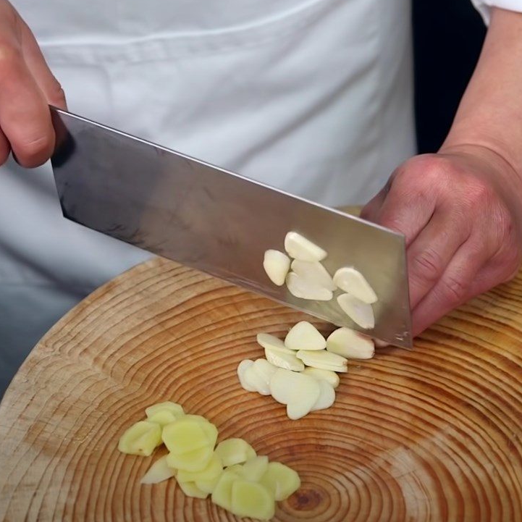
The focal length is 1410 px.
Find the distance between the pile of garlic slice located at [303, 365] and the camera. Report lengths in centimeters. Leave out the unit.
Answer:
82.9
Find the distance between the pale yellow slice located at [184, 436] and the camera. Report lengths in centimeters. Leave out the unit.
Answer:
77.2
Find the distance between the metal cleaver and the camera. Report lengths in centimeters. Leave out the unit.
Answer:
80.5
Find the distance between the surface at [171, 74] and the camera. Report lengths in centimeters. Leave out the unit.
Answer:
88.5
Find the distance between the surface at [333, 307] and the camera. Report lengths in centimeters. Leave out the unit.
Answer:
81.5
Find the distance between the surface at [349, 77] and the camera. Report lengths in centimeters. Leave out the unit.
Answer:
94.6
